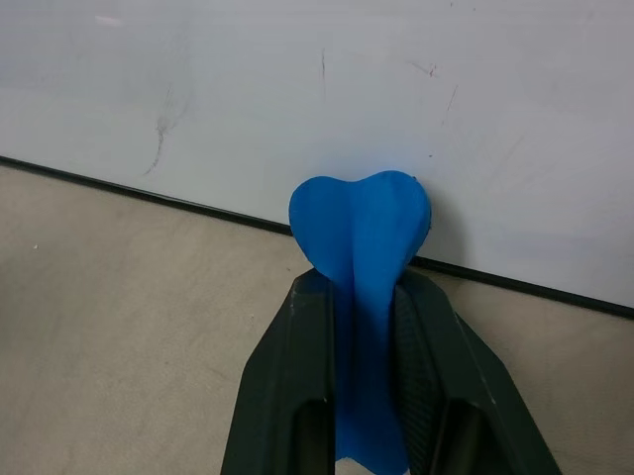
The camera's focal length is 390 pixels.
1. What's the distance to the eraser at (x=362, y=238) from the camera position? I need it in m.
The camera is separated from the eraser at (x=362, y=238) by 0.090 m.
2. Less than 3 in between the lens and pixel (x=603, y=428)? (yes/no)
No.
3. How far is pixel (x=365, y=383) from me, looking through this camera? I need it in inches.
Along the camera's viewing axis, pixel (x=365, y=383) is 3.3 in out.
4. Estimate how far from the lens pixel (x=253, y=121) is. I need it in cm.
Measured from the camera, pixel (x=253, y=121) is 10.4 cm away.
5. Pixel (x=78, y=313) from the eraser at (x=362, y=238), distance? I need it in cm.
Measured point to point, pixel (x=78, y=313) and the eraser at (x=362, y=238) are 9.7 cm apart.
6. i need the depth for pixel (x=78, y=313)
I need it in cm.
The camera is separated from pixel (x=78, y=313) by 12.5 cm.
